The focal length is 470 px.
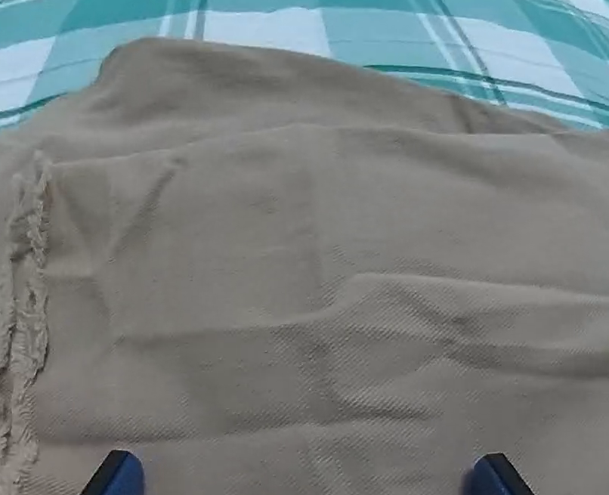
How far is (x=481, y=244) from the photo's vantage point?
15.1cm

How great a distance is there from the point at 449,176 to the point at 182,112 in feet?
0.364

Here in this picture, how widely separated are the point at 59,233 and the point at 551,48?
34.2cm

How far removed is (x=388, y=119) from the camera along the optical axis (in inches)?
7.60

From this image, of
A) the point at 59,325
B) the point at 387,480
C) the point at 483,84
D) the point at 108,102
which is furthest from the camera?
the point at 483,84

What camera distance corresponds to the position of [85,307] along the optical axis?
0.433 feet

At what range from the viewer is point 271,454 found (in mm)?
108

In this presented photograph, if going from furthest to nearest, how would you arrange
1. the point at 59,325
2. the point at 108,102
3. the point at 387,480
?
1. the point at 108,102
2. the point at 59,325
3. the point at 387,480

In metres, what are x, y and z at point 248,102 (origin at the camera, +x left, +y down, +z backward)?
(0.023, -0.063, -0.193)

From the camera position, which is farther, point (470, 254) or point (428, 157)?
point (428, 157)

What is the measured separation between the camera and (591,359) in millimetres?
128

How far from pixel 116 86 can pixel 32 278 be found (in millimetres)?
95

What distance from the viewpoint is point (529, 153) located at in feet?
0.604

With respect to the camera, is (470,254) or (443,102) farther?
(443,102)

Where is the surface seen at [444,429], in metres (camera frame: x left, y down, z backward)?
(-0.038, 0.048, -0.114)

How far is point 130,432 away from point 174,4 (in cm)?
26.6

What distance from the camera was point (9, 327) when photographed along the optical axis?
12.6 centimetres

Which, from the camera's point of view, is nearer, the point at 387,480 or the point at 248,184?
the point at 387,480

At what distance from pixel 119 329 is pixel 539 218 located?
0.497ft

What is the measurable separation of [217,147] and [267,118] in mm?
32

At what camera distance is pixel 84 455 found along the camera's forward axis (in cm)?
10.5

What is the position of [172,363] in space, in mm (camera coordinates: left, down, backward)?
(36, 31, -121)

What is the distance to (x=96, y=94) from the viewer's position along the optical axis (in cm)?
18.7
